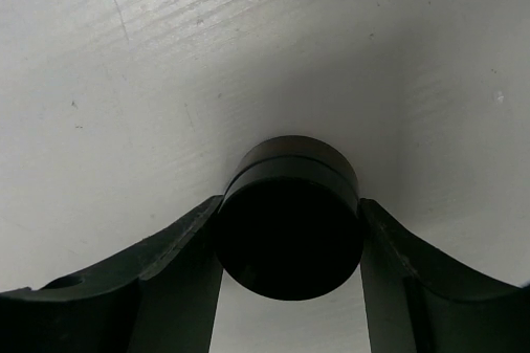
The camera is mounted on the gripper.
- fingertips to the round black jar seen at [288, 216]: 3.2 centimetres
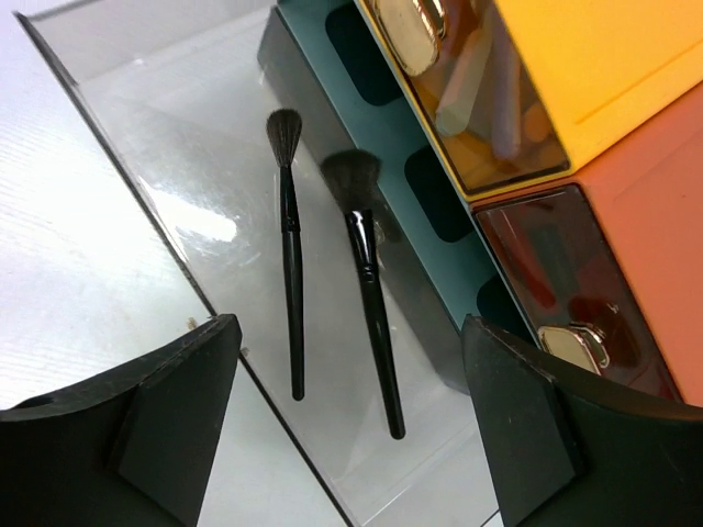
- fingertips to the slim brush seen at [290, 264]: 20.9 centimetres
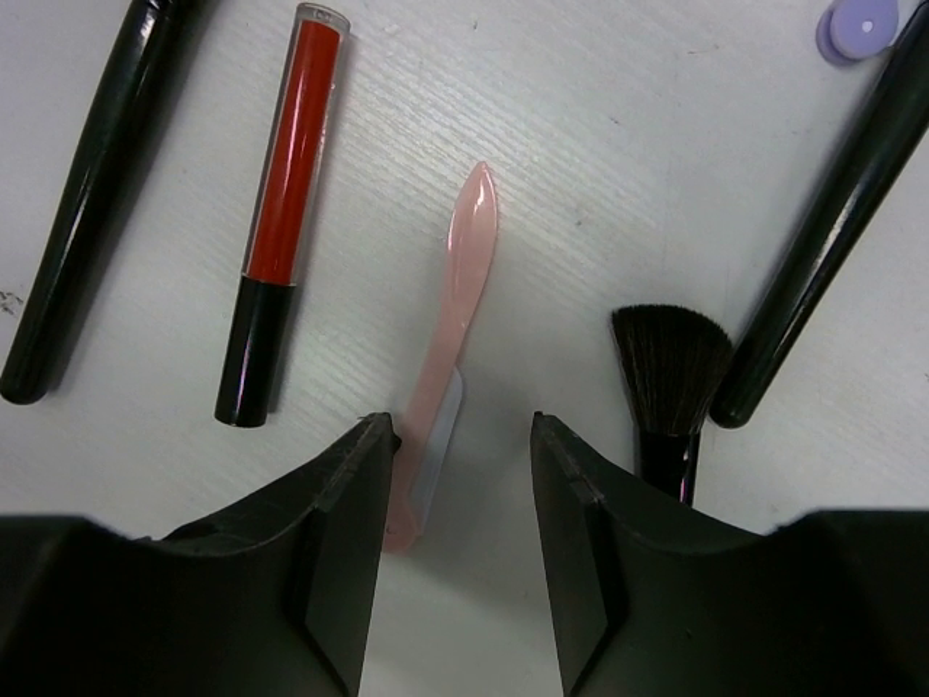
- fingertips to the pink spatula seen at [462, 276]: 3.9 centimetres
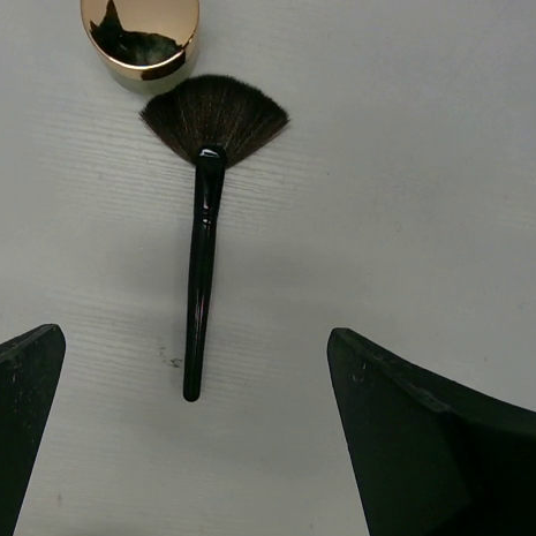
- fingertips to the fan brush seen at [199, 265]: 11.3 centimetres
